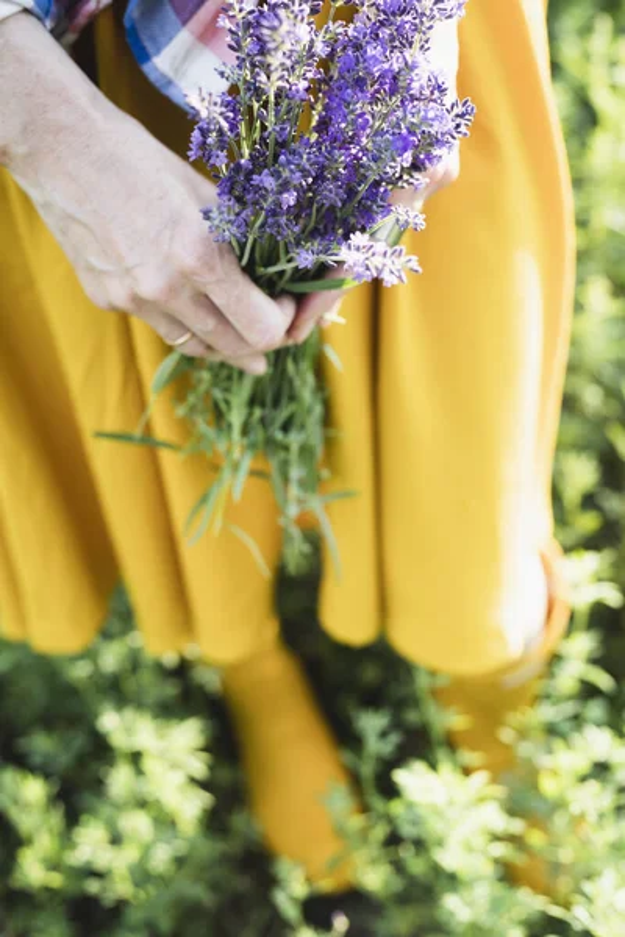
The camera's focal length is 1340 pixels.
> the purple lavender flower at pixel 375,261, width
Tell me briefly.
0.9 inches wide.
> What is the longest measurement of the purple lavender flower at pixel 375,261? Tell me briefly.
It comes to about 1.8 inches.
> Quick one: depth of the purple lavender flower at pixel 375,261? Tell me briefly.
28.8 inches or so.
